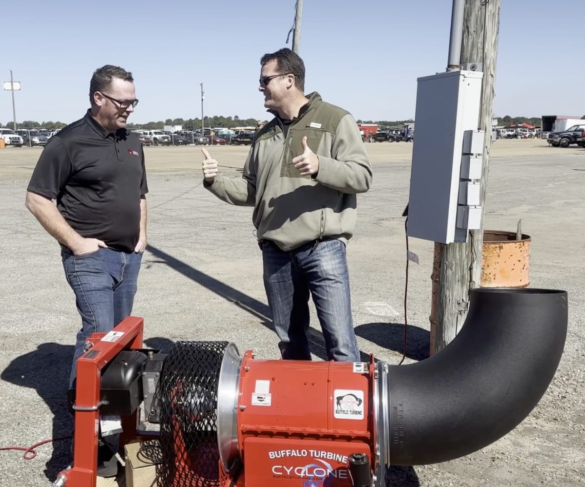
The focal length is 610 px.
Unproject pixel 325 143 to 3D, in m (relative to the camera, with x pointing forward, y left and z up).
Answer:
(3.33, -0.18, 0.54)

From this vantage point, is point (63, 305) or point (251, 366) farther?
point (63, 305)

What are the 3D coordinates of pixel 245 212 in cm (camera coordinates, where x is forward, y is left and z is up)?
(1277, 97, 64)

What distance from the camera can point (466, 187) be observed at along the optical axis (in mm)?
3662

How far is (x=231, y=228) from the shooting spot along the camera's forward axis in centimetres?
1089

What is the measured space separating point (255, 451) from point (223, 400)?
0.24m

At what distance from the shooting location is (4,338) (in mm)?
5297

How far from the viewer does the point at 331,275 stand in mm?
3332

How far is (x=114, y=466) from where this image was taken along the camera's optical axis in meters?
2.95

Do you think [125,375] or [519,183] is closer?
[125,375]

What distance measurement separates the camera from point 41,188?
10.6 ft

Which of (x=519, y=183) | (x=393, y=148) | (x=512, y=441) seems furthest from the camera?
(x=393, y=148)

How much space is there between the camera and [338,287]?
334 cm

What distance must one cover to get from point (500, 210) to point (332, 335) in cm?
1110

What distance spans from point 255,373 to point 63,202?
1.68m

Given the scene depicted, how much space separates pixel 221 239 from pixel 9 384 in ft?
18.6

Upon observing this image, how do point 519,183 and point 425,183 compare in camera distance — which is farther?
point 519,183

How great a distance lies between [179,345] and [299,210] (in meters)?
1.09

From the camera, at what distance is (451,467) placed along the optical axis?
3.37 m

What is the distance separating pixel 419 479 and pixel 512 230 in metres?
8.53

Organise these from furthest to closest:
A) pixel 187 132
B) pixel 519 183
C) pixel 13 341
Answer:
pixel 187 132 > pixel 519 183 > pixel 13 341

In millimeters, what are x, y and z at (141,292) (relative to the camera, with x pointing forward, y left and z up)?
(6777, 1669, -536)

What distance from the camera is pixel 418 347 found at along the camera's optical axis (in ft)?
17.0
